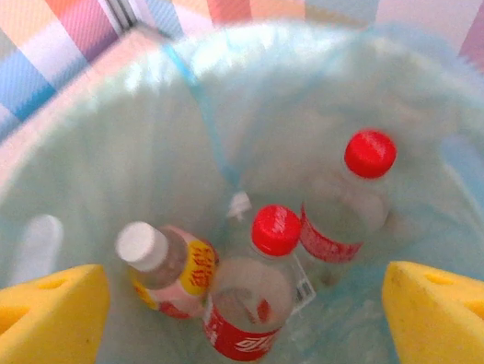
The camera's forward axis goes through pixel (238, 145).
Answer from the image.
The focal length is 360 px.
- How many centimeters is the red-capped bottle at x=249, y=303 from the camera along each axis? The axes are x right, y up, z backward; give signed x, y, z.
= (0.8, -10.8, -24.7)
